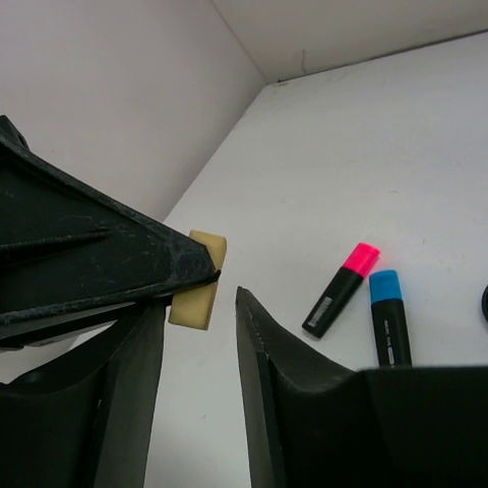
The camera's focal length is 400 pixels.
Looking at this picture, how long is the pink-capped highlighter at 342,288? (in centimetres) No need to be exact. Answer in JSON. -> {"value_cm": 10}
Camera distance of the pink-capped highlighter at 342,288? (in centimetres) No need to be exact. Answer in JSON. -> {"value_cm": 38}
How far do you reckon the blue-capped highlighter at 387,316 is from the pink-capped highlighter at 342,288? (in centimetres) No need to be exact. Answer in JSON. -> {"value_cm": 6}
